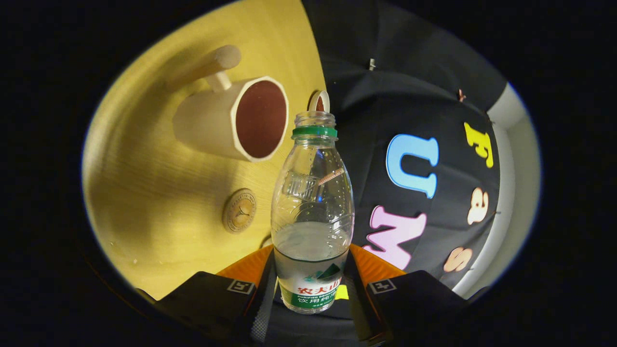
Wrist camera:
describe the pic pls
A fisheye wrist view shows a gripper at an open clear bottle with some liquid in it, with a cream mug on a wooden surface to the left and colorful letters on black fabric to the right.
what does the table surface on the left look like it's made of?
It looks like light yellowish wood.
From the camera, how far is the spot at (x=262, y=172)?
The depth is 13 inches.
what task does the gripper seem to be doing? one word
Grasping
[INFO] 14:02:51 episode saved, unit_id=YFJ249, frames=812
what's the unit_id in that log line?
It's YFJ249
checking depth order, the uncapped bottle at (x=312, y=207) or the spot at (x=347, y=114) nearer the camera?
The nearer one is the uncapped bottle at (x=312, y=207).
